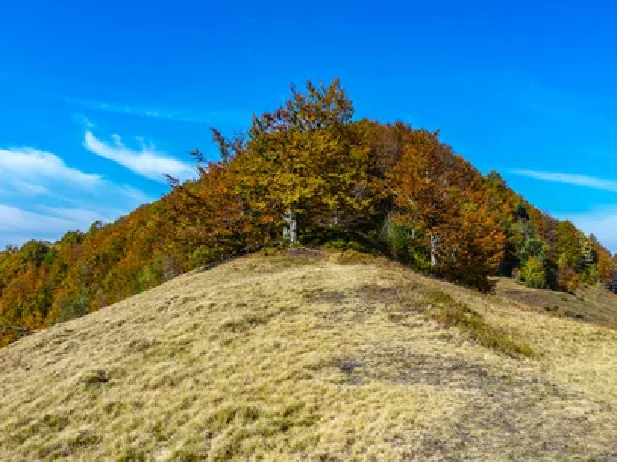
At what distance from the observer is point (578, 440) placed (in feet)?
36.2

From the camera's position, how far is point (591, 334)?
84.3ft

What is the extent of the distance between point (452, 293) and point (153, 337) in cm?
1886

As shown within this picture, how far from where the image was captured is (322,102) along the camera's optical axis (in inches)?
1862

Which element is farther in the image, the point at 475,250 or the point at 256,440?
the point at 475,250

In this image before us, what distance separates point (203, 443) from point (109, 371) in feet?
23.9

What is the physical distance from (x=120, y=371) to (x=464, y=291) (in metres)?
25.6

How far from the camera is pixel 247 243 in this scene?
45.2 metres

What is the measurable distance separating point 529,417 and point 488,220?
140ft

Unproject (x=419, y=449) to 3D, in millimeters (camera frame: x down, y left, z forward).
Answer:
(5081, -2602, 10826)

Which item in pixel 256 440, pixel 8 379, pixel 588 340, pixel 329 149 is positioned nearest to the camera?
pixel 256 440

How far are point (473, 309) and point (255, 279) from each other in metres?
13.6

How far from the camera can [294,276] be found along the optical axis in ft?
97.5

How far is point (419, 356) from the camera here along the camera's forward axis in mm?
17854

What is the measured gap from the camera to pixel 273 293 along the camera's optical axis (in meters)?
26.3

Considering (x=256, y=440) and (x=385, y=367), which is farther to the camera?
(x=385, y=367)

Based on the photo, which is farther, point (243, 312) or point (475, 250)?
point (475, 250)

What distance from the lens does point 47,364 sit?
21.6 m

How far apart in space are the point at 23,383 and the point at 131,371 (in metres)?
5.03

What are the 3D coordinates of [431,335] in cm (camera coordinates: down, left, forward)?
(467, -553, 2056)

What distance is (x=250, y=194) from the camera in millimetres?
44323

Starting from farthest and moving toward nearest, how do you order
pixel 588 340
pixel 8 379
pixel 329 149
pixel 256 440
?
pixel 329 149, pixel 588 340, pixel 8 379, pixel 256 440

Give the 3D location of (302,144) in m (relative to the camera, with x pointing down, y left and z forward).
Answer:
(-8.22, 0.50, 43.65)
